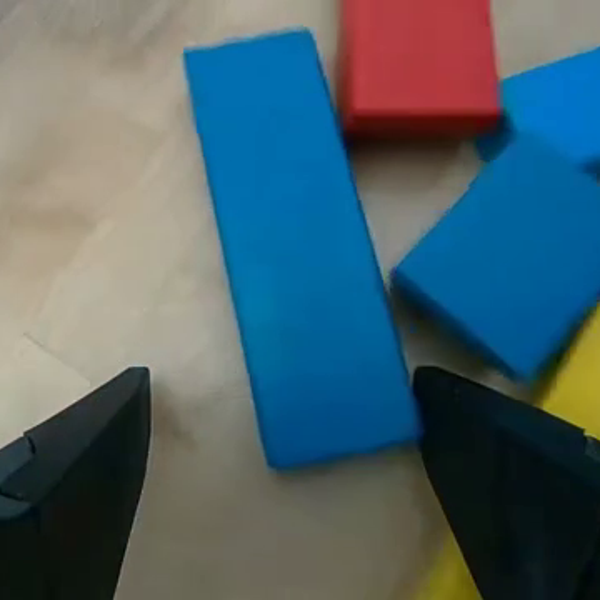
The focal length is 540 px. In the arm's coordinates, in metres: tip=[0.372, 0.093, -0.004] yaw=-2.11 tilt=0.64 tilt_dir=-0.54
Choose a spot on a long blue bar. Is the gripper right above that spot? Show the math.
Long blue bar: pixel (299, 335)
Going straight down, the gripper lands at: (277, 399)
Offset right in the image ≈ 0.003 m
Offset up in the image ≈ 0.010 m
Image right, in the arm's axes = (cos(yaw), sin(yaw)) = (cos(-2.11), sin(-2.11)) = (-0.513, -0.858)
Image up, in the arm's axes = (-sin(yaw), cos(yaw)) = (0.858, -0.513)
Move = offset right × image right + offset up × image up = 0.003 × (-0.513, -0.858) + 0.010 × (0.858, -0.513) = (0.007, -0.008) m
New position = tip + move = (0.372, 0.093) + (0.007, -0.008) = (0.379, 0.085) m
Length of the move = √(0.007² + (-0.008)²) = 0.011 m
Lined up (within 0.02 m)? 0.011 < 0.02, so yes
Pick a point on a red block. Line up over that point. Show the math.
Red block: pixel (415, 65)
Going straight down, the gripper lands at: (277, 399)
Offset right in the image ≈ 0.029 m
Offset up in the image ≈ 0.065 m
Image right, in the arm's axes = (cos(yaw), sin(yaw)) = (cos(-2.11), sin(-2.11)) = (-0.513, -0.858)
Image up, in the arm's axes = (-sin(yaw), cos(yaw)) = (0.858, -0.513)
Move = offset right × image right + offset up × image up = 0.029 × (-0.513, -0.858) + 0.065 × (0.858, -0.513) = (0.041, -0.058) m
New position = tip + move = (0.372, 0.093) + (0.041, -0.058) = (0.413, 0.035) m
Length of the move = √(0.041² + (-0.058)²) = 0.071 m
Lined up before the move (within 0.02 m)? 0.071 ≥ 0.02, so no
